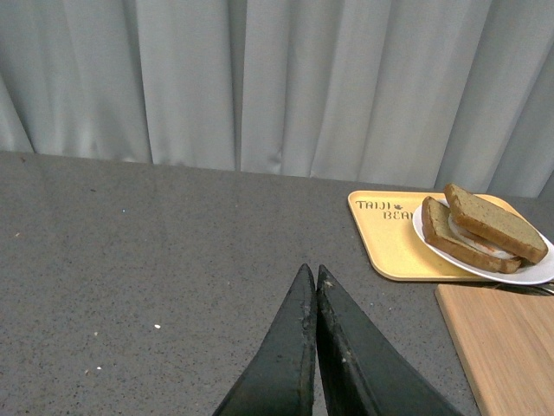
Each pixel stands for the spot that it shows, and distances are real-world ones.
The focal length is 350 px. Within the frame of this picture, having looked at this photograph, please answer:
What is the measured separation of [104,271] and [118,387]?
0.18 m

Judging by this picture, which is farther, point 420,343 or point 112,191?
point 112,191

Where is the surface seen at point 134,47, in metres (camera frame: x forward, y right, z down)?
(0.604, -0.250, -0.292)

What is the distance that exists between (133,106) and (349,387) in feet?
2.32

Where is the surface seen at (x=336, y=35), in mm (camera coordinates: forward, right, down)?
(563, 98, -290)

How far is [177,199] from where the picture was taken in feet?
2.04

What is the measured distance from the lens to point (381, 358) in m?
0.06

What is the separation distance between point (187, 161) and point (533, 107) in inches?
26.40

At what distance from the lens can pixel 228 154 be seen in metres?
0.70

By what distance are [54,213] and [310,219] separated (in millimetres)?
425

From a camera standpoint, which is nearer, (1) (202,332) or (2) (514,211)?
(1) (202,332)

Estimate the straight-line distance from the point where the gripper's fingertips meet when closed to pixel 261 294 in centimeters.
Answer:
34.9

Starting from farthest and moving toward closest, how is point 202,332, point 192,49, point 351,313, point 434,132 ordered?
point 434,132, point 192,49, point 202,332, point 351,313

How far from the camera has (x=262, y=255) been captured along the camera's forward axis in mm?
504

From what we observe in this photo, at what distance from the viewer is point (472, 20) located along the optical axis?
541 mm

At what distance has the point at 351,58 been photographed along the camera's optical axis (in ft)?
1.88

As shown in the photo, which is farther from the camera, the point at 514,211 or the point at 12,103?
the point at 12,103

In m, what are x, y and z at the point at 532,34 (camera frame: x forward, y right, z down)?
(0.546, 0.408, -0.284)

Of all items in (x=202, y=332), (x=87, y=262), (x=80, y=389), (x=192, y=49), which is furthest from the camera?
(x=192, y=49)

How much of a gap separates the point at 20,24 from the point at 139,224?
1.373 feet

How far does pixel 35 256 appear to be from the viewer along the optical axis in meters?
0.47

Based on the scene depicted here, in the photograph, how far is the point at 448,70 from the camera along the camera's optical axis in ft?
1.92

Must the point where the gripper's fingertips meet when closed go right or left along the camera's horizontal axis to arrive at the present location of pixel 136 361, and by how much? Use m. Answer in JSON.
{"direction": "left", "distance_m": 0.154}

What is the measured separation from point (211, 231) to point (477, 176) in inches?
21.11

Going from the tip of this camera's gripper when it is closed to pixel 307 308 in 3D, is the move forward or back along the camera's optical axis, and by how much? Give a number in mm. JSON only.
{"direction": "back", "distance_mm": 25}

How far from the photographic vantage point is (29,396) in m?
0.32

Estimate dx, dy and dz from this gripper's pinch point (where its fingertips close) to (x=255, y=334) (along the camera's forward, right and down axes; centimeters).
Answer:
(28.5, -3.3, 11.8)
